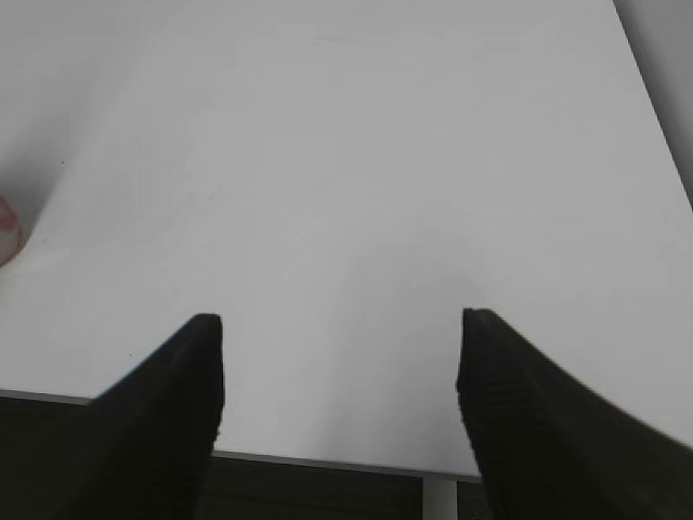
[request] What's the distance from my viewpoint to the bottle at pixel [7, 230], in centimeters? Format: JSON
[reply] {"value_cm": 39.8}
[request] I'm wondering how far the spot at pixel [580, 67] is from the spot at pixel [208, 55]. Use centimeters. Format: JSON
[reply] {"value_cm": 38.9}
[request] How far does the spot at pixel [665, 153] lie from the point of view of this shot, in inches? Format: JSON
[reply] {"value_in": 19.1}
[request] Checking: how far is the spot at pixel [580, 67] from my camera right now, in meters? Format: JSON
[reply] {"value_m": 0.556}
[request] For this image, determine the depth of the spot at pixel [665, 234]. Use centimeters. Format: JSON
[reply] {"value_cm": 43.2}
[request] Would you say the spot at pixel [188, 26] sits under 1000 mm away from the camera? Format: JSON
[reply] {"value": true}
